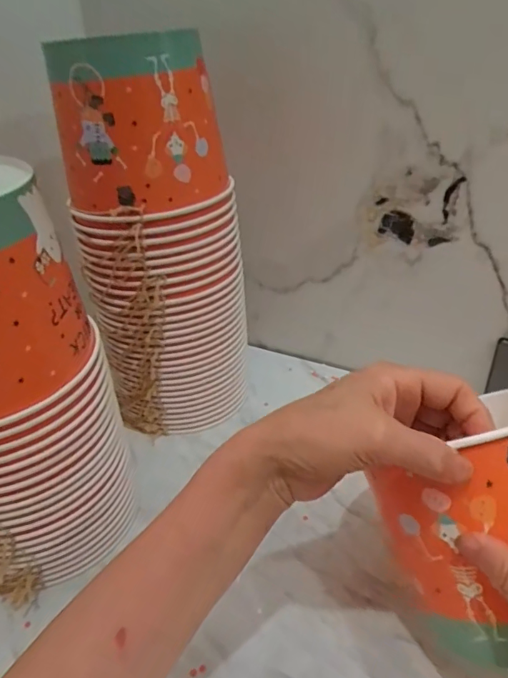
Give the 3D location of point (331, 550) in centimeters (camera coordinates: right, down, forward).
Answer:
(6.9, 18.7, 43.5)

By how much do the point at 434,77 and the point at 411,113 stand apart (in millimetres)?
33

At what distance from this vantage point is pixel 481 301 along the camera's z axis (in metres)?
0.525

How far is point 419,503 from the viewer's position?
301 millimetres

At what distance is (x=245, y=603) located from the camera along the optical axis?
0.394 metres

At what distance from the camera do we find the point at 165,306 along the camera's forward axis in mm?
470

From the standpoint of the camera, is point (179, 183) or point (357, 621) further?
point (179, 183)

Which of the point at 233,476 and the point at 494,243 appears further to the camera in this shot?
the point at 494,243

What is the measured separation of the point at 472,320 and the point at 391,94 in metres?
0.247

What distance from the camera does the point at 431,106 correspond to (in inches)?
17.87

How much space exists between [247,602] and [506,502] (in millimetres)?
223

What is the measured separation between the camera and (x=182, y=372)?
0.530 m

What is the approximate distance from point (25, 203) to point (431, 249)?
0.394m

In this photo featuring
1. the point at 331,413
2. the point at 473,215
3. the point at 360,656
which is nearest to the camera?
the point at 331,413

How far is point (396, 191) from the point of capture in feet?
1.661

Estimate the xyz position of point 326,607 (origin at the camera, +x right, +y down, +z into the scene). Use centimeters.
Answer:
(5.8, 21.4, 39.2)

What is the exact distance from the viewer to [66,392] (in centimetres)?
35.3

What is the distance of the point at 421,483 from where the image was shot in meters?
0.298

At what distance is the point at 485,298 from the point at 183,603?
1.373ft

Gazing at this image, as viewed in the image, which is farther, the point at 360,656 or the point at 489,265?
the point at 489,265

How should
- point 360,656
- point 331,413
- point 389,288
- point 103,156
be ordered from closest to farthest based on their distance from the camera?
point 331,413, point 360,656, point 103,156, point 389,288

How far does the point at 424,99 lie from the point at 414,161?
5.5 cm

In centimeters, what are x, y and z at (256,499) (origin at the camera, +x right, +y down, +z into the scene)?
(0.2, 9.4, 28.8)
